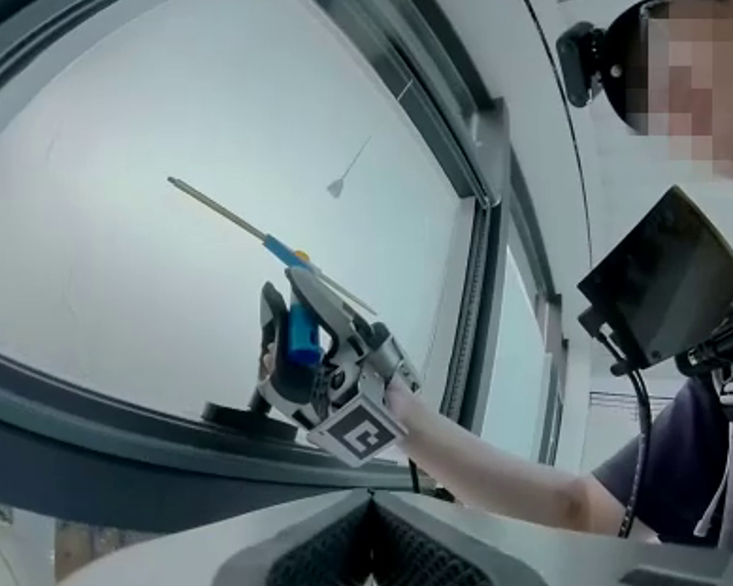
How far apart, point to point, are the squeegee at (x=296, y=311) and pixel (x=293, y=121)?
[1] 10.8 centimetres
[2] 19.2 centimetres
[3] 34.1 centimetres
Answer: [3] 34.1 centimetres
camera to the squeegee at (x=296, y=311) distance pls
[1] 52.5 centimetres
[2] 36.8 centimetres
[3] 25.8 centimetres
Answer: [3] 25.8 centimetres
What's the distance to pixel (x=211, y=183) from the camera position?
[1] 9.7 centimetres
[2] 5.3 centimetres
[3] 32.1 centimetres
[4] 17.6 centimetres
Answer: [3] 32.1 centimetres
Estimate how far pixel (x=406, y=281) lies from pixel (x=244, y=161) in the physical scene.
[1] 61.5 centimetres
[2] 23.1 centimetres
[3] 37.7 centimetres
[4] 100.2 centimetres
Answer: [3] 37.7 centimetres
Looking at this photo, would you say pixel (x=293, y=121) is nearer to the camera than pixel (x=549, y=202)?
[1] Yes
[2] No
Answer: [1] Yes
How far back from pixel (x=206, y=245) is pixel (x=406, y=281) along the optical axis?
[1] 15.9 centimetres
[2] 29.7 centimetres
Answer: [2] 29.7 centimetres
